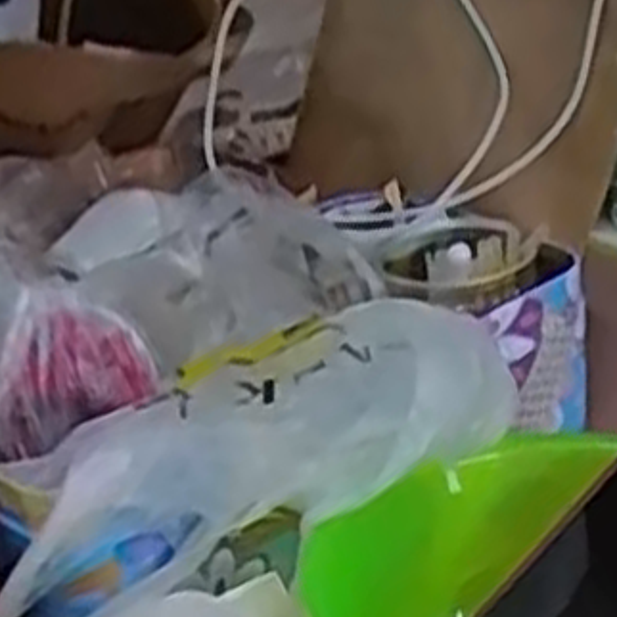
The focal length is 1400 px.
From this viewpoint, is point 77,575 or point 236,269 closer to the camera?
point 77,575

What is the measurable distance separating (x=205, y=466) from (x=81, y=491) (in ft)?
0.162

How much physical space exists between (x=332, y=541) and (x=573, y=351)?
0.221 metres

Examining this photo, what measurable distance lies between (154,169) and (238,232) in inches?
8.96

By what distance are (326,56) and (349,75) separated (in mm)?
30

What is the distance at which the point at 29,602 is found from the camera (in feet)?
1.838

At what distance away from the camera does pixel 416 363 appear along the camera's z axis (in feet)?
1.827

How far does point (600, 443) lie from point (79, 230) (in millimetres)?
372

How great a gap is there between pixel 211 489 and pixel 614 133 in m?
0.346

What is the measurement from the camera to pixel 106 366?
655 mm

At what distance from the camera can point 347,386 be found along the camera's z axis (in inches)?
21.93

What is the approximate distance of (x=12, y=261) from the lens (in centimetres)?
76.3

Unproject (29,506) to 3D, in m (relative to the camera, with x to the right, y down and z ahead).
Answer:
(-0.112, 0.079, 0.561)

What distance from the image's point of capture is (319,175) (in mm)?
897

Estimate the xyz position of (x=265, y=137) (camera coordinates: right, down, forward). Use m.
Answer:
(-0.033, -0.131, 1.116)

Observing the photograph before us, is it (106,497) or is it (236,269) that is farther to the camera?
(236,269)

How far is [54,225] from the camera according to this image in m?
0.844

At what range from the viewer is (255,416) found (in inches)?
22.19

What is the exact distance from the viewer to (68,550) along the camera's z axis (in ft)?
1.812

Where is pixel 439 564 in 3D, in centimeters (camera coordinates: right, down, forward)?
(5.6, 10.9, 58.9)
